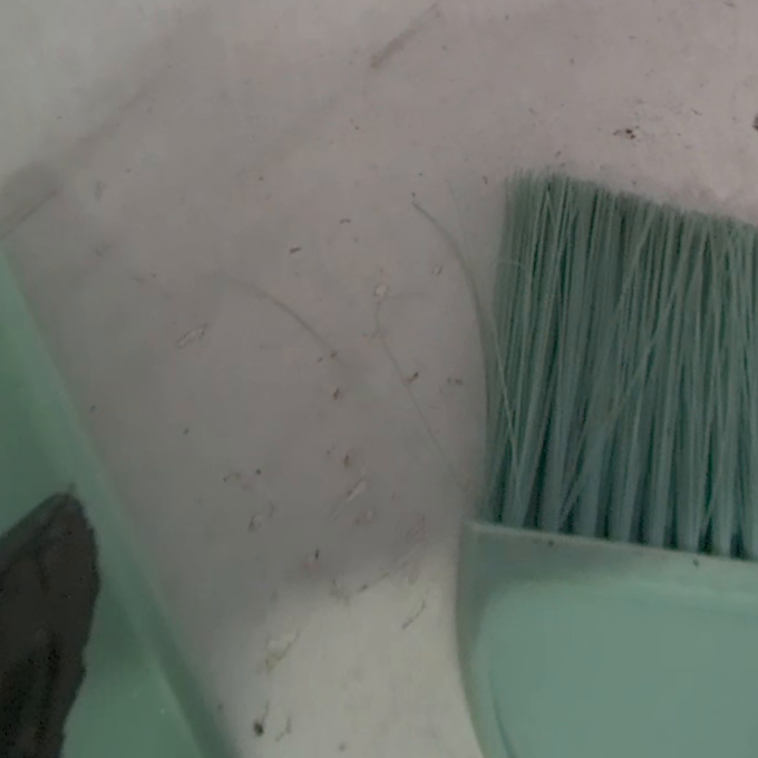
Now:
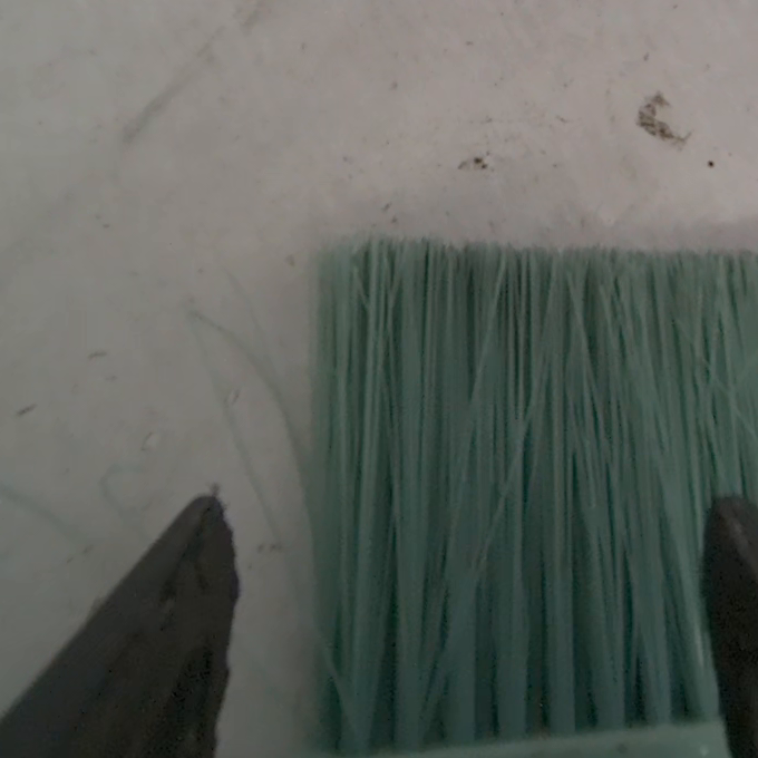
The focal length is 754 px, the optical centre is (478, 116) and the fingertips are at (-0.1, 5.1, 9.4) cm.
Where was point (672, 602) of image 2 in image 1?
[741, 477]
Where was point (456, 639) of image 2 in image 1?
[588, 468]
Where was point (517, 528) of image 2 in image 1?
[639, 403]
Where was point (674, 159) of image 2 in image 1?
out of view
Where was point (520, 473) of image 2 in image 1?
[645, 366]
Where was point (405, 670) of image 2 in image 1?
[551, 481]
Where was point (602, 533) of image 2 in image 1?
[698, 419]
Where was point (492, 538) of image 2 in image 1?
[621, 407]
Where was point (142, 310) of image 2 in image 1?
[378, 195]
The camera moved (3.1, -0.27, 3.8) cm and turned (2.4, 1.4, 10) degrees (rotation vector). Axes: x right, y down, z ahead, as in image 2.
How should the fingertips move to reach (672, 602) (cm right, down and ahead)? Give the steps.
In image 1: (741, 477)
Lens distortion: small
Without the rotation = (741, 477) rotated by (-2.4, -1.4, -10) degrees = (787, 462)
Shift in y = 462 - 602 = -140 px
Pixels from centre = 462 - 116 = 346 px
Depth = (focal length * move down - pixels from centre * move ahead) / shift = (754 * (-0.27) - 346 * 3.8) / (-140) = (-203.58 - 1314.8) / (-140) = -1518.38 / (-140) = 10.8 cm
Right of the camera ≈ 2.8 cm
Down from the camera ≈ 6.5 cm
From the fingertips = (right, down, depth) - fingertips = (2.8, 6.5, 10.8) - (-0.1, 5.1, 9.4) = (2.9, 1.4, 1.4) cm
Between the fingers? no
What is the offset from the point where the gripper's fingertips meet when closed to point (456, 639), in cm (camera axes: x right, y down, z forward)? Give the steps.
In image 1: (588, 468)
Lens distortion: small
Without the rotation = (588, 468) rotated by (-2.4, -1.4, -10) degrees = (634, 482)
Shift in x = 634 - 456 = 178 px
Pixels from centre = 634 - 478 = 156 px
Depth = (focal length * move right - pixels from centre * move ahead) / shift = (754 * 3.1 - 156 * 3.8) / 178 = (2337.4 - 592.8) / 178 = 1744.6 / 178 = 9.8 cm
Right of the camera ≈ -0.3 cm
Down from the camera ≈ 6.4 cm
From the fingertips = (right, down, depth) - fingertips = (-0.3, 6.4, 9.8) - (-0.1, 5.1, 9.4) = (-0.2, 1.3, 0.4) cm
Between the fingers? maybe
